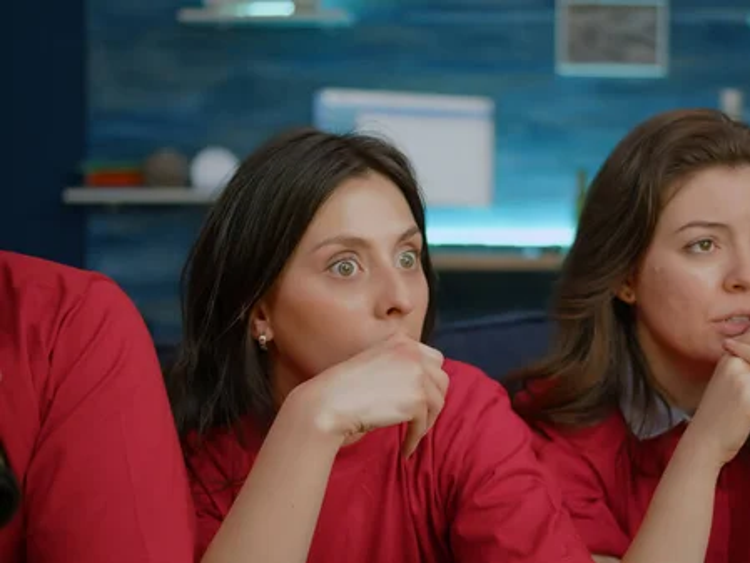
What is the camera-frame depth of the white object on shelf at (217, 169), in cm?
498.8
